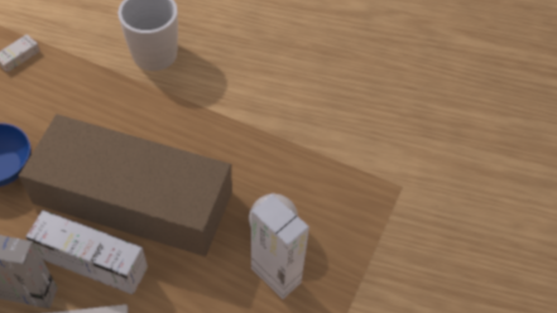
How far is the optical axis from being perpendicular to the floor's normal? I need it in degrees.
around 57 deg
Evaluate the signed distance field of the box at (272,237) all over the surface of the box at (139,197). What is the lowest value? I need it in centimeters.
around 5.4 centimeters
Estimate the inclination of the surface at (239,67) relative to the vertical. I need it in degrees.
around 90 deg
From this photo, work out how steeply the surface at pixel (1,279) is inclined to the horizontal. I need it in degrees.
around 90 deg
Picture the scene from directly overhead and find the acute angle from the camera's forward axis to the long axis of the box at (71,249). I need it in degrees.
around 72 deg
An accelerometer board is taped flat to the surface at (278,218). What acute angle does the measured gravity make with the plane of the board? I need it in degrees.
around 90 deg
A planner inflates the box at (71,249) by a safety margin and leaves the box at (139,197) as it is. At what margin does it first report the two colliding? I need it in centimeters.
around 2.6 centimeters
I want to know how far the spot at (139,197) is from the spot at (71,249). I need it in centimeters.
around 9.2 centimeters
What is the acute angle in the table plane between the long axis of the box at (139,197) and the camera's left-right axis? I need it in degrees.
around 17 deg
